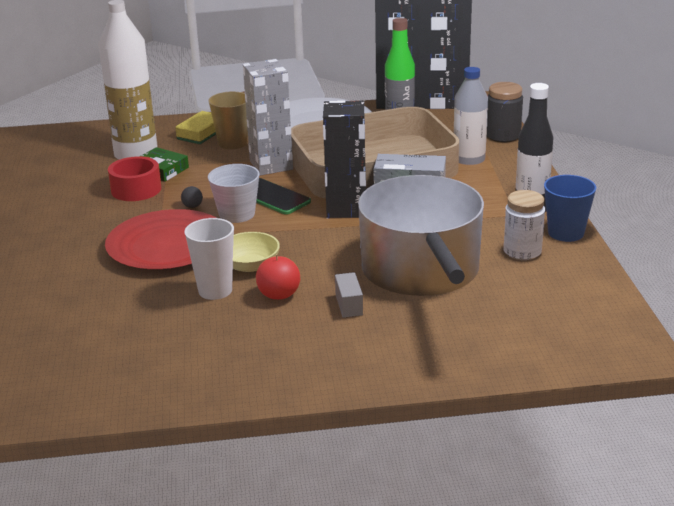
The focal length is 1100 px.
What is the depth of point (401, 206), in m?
1.859
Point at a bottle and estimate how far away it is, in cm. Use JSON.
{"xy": [535, 144], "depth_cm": 187.9}
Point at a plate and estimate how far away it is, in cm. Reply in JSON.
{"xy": [154, 239], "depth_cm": 190.1}
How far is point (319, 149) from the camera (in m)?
2.203
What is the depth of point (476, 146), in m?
2.113
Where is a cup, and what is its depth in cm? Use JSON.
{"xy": [211, 256], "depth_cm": 168.5}
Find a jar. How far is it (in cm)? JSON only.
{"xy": [524, 225], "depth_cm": 177.2}
